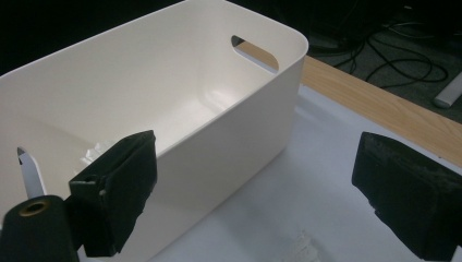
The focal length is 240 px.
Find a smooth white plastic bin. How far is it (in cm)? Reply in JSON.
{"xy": [159, 76], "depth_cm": 32.3}
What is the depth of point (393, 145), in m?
0.077
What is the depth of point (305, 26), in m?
1.378
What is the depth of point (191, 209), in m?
0.220
